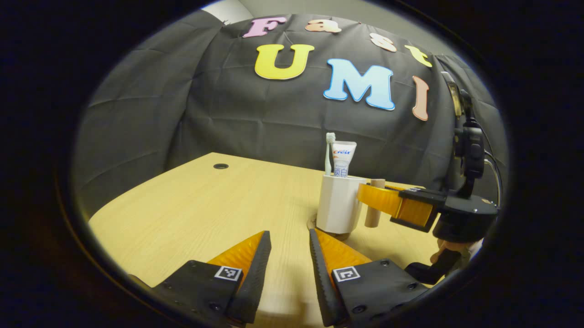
From the viewpoint of this photo, the toothpaste tube at (343, 160) is 251 millimetres away.
The range from the camera to the white cup at (337, 205) is 240 millimetres.
From the viewpoint, the point at (202, 150) is farther than the point at (330, 117) by approximately 116 millimetres.
The camera is separated from the light wooden table at (205, 214) by 276 millimetres.
The camera's distance to the point at (289, 272) comes out to 173 millimetres.
From the viewpoint of this photo, the point at (304, 100) is 736 millimetres away.
The depth at the point at (343, 174) is 254 millimetres.
Looking at the point at (395, 230) and the point at (207, 188), what sits nearer the lens is the point at (395, 230).
